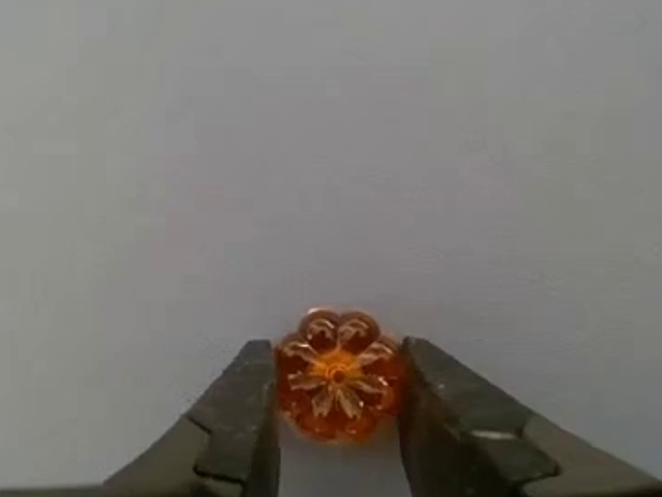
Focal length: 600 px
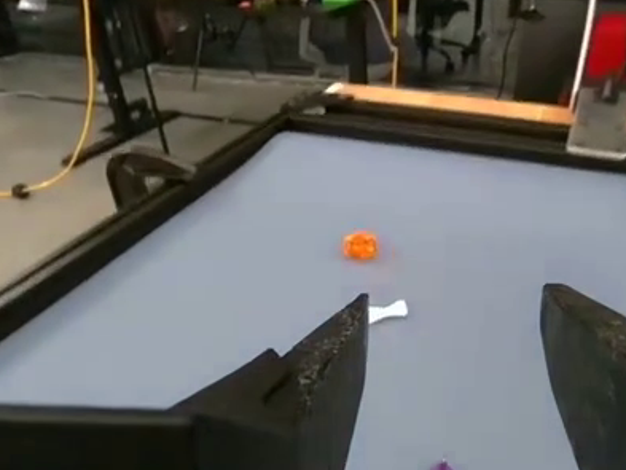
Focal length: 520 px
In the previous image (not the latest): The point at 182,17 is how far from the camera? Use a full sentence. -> The distance from the camera to the point at 182,17 is 117 mm.
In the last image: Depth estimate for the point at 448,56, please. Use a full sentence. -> In camera coordinates, the point at 448,56 has a depth of 3045 mm.
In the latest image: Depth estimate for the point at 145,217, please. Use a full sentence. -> The scene depth at the point at 145,217 is 393 mm.
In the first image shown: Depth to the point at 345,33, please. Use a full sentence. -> By my estimate, the point at 345,33 is 117 mm from the camera.
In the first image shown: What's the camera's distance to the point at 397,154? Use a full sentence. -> The z-distance from the camera to the point at 397,154 is 113 mm.
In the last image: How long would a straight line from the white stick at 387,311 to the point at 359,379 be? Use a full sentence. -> The point at 359,379 lies at a distance from the white stick at 387,311 of about 205 mm.
